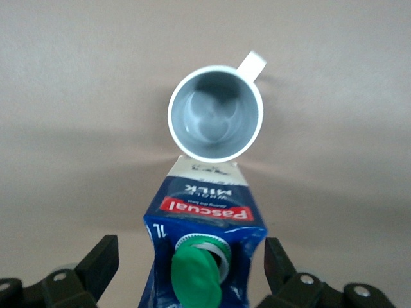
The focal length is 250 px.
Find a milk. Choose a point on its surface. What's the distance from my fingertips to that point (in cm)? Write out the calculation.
Where the fingertips would meet: at (192, 250), depth ≈ 16.4 cm
Milk: at (203, 220), depth ≈ 14.2 cm
Ahead = object depth - fingertip depth = 14.2 - 16.4 = -2.2 cm
Right of the fingertips ≈ 0.8 cm
Down from the fingertips ≈ -2.6 cm
Straight-line distance = sqrt(ahead^2 + right^2 + down^2) = sqrt((-2.2)^2 + 0.8^2 + (-2.6)^2) = 3.5 cm
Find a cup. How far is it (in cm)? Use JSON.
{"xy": [215, 113], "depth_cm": 30.7}
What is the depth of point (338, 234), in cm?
33.5
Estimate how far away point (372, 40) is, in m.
0.288
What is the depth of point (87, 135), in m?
0.314
